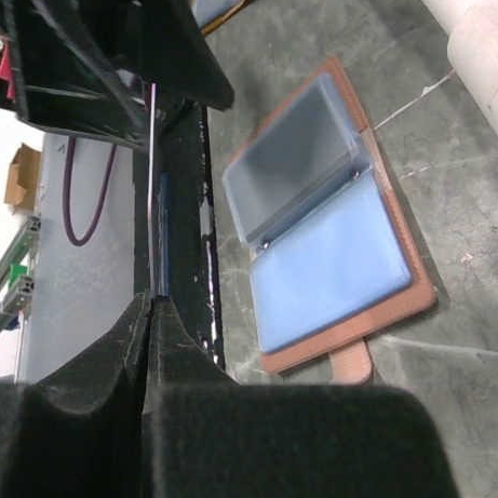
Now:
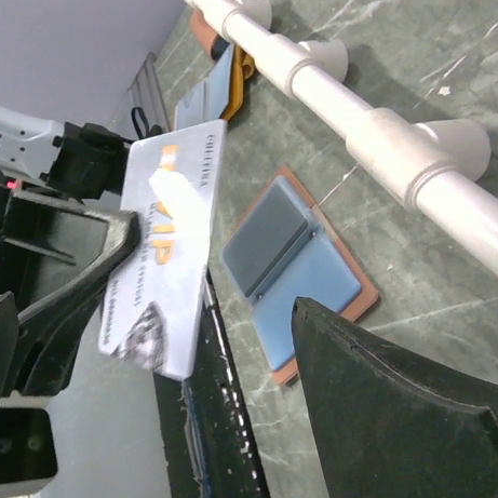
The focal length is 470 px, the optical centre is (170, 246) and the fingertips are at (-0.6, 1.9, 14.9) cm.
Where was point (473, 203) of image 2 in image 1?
out of view
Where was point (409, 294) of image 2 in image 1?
[491, 312]
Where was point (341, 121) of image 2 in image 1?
out of view
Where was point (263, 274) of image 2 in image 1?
[275, 216]
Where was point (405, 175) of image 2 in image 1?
out of view
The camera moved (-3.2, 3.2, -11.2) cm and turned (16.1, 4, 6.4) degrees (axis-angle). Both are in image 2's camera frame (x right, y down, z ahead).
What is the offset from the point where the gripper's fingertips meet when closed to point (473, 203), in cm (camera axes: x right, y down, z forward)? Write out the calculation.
Match in image 1: out of view, so can't triangulate
Depth by eye ~ 20.9 cm
Right of the camera = (x - centre x) * depth / focal length = (473 - 170) * 20.9 / 470 = 13.5 cm
Down from the camera = (y - centre y) * depth / focal length = (203 - 246) * 20.9 / 470 = -1.9 cm
Offset = (right, down, depth) - fingertips = (13.5, -1.9, 20.9) - (-0.6, 1.9, 14.9) = (14.1, -3.8, 6.0) cm
Between the fingers? no
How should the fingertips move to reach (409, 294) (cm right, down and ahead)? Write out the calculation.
Match in image 1: (491, 312)
Lens distortion: small
Corrected for the turn = (491, 312) rotated by (-16.1, -4, -6.4) degrees = (478, 412)
Disparity in y = 412 - 294 = 118 px
Pixels from centre = 412 - 246 = 166 px
Depth = (focal length * move down - pixels from centre * move ahead) / disparity = (470 * 3.2 - 166 * (-11.2)) / 118 = (1504 - (-1859.2)) / 118 = 3363.2 / 118 = 28.5 cm
Right of the camera = (x - centre x) * depth / focal length = (409 - 170) * 28.5 / 470 = 14.5 cm
Down from the camera = (y - centre y) * depth / focal length = (294 - 246) * 28.5 / 470 = 2.9 cm
Offset = (right, down, depth) - fingertips = (14.5, 2.9, 28.5) - (-0.6, 1.9, 14.9) = (15.1, 1.0, 13.6) cm
Between the fingers? no
